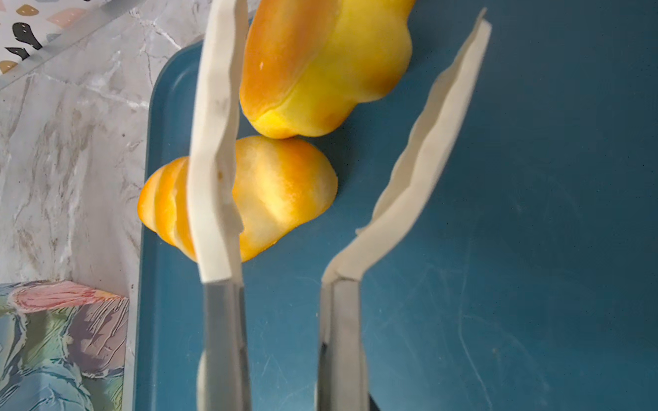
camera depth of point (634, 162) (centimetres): 11.8
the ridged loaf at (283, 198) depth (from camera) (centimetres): 14.1
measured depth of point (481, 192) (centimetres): 13.5
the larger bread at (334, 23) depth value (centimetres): 10.4
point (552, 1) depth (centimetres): 13.2
